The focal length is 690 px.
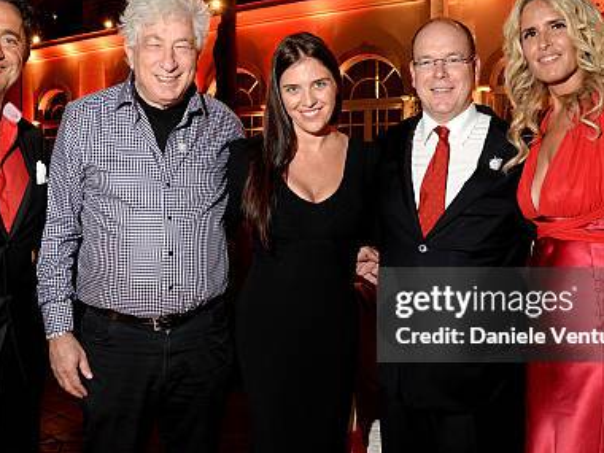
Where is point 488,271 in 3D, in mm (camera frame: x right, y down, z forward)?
(640, 152, 2371)

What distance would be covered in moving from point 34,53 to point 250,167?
73.8ft

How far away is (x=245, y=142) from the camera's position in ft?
8.80

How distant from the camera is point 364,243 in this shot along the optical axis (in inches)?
105

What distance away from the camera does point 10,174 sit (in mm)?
2312

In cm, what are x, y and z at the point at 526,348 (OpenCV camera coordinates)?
(77, 42, 238)

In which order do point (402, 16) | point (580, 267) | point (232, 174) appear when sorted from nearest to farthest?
1. point (580, 267)
2. point (232, 174)
3. point (402, 16)

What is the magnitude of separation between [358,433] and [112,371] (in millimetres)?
1126

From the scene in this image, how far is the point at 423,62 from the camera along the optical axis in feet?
8.19

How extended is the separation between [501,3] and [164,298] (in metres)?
12.4

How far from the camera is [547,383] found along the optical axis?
7.55 ft

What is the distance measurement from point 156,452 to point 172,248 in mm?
2229

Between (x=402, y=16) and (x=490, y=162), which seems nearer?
(x=490, y=162)

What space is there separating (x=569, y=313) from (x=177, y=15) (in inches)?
67.5

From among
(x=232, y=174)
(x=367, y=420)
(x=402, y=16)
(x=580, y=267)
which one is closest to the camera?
(x=580, y=267)

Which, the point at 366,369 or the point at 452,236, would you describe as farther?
the point at 366,369

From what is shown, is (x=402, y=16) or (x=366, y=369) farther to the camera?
(x=402, y=16)

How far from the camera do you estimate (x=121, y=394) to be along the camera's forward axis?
2.42 m

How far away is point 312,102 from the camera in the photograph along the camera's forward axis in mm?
2513

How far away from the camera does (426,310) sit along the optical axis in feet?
7.89

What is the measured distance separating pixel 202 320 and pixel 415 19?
13191 mm

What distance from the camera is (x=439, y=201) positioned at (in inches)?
93.6

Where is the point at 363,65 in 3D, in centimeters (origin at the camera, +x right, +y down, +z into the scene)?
(140, -367, 1560)
